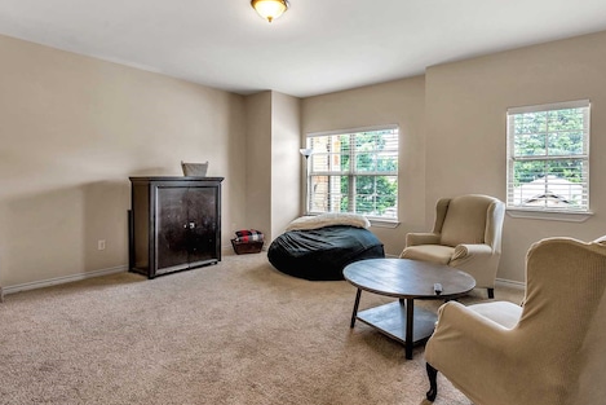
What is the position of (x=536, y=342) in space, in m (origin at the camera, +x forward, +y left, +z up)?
(1.36, -0.87, -0.52)

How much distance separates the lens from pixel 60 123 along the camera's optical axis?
13.3ft

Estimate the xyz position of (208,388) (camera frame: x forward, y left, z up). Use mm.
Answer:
(2116, 531, -1045)

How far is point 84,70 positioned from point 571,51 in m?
5.28

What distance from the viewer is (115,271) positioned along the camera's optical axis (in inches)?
182

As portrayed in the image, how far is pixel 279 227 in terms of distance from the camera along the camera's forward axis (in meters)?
5.98

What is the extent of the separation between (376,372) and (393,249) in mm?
3148

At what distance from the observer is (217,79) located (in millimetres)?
5126

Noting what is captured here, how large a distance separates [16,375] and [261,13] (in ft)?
9.76

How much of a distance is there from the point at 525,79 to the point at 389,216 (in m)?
2.46

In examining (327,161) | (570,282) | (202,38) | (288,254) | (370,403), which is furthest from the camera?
(327,161)

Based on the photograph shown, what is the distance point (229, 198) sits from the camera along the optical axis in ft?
19.5

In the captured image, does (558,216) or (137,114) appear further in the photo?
(137,114)

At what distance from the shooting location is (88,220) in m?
4.34

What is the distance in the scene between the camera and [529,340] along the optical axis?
4.55 ft

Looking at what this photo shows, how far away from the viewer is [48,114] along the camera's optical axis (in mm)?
3951

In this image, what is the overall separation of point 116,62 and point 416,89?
3905mm

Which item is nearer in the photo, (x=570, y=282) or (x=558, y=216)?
(x=570, y=282)

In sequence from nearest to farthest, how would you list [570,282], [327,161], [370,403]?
1. [570,282]
2. [370,403]
3. [327,161]

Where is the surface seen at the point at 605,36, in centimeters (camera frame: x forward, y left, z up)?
(331, -289, 158)

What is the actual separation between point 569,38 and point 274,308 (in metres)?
3.91

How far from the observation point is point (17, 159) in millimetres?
3764

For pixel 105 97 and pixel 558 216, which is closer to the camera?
pixel 558 216
